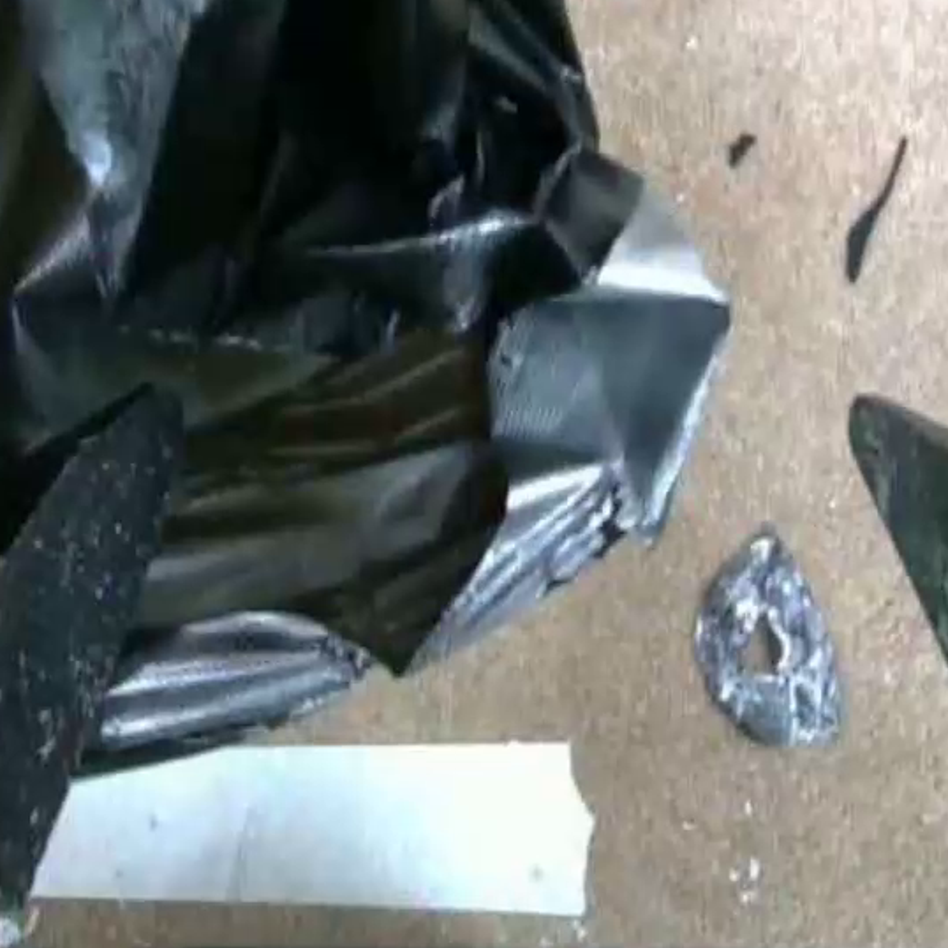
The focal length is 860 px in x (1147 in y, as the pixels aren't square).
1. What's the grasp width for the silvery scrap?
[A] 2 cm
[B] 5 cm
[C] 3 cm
[B]
